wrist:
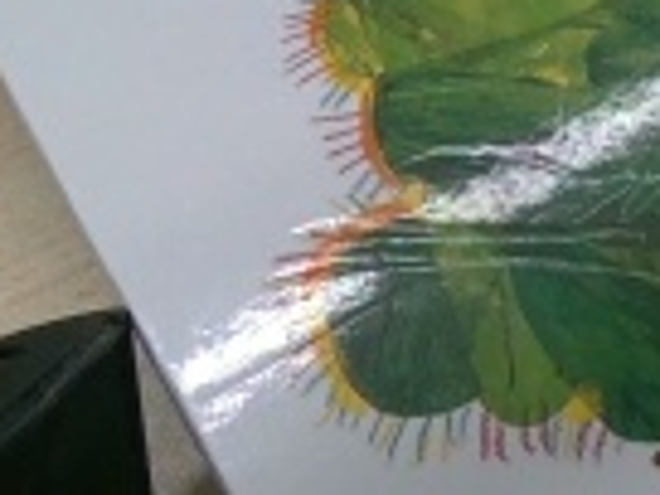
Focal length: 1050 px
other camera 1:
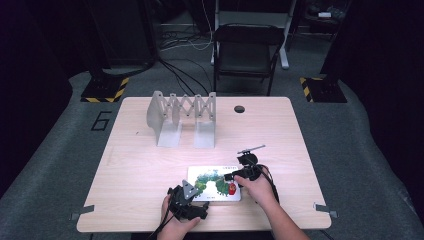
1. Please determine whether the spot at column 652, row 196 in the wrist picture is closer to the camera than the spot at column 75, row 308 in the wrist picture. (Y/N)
Y.
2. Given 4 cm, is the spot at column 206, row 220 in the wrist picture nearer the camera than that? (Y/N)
N.
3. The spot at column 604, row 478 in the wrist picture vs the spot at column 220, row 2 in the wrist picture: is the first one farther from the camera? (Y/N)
N.
